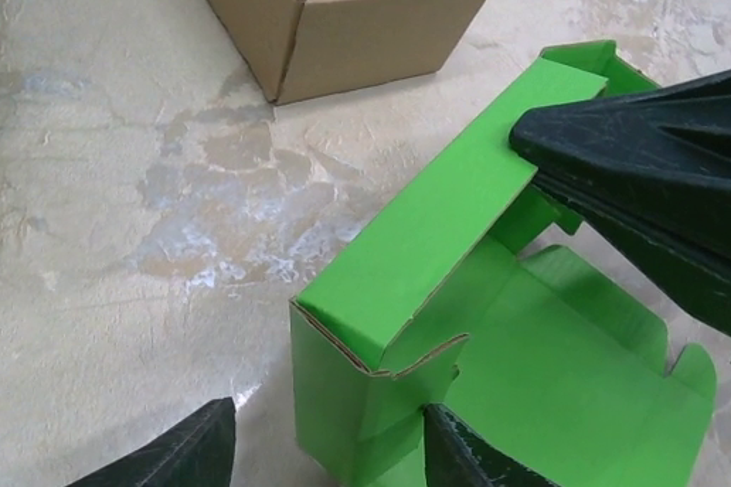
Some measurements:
Tell me how much farther the gripper must advance to line up with the box at (313, 37). Report lengths in cm.
To be level with the box at (313, 37), the gripper must still advance 12.9cm.
What's the horizontal offset of the box at (313, 37) from the tool tip in this view in cm?
The off-center distance of the box at (313, 37) from the gripper centerline is 0.7cm left.
